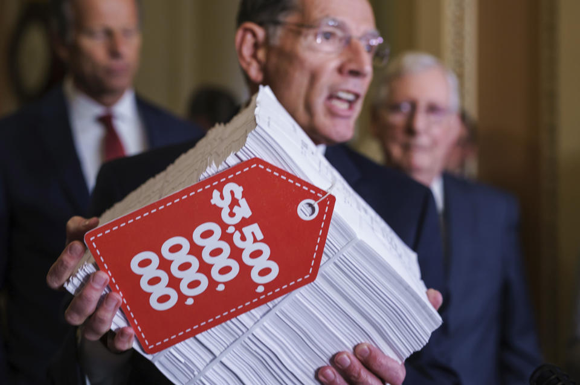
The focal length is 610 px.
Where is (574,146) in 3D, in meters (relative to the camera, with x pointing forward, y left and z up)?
(2.78, -1.28, 0.21)

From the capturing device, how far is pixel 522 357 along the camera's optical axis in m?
2.11

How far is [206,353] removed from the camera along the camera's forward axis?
2.79ft

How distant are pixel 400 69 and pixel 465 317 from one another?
0.98 m

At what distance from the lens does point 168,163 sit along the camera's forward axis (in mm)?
1362

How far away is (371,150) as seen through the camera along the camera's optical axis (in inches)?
129

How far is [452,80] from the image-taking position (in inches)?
97.8

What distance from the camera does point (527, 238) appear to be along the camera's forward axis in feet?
10.2

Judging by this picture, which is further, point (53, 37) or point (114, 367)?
point (53, 37)

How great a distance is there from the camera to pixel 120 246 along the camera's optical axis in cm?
79

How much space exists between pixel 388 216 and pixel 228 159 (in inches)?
25.6

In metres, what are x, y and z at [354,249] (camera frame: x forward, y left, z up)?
(0.80, -0.08, -0.08)

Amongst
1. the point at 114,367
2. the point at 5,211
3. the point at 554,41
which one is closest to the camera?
the point at 114,367

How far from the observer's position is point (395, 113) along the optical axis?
237 cm

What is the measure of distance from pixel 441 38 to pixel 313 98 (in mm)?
2490

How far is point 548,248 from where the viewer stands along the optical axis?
294cm

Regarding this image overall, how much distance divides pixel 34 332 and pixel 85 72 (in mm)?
836

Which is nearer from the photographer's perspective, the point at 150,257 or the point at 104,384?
the point at 150,257

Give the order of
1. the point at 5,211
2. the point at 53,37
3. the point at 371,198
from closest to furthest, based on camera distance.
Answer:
the point at 371,198 → the point at 5,211 → the point at 53,37

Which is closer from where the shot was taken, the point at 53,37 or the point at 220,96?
the point at 53,37

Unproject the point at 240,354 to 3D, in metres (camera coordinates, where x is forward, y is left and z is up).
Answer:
(0.86, 0.07, -0.23)

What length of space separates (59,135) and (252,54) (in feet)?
3.16

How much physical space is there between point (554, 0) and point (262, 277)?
8.47ft
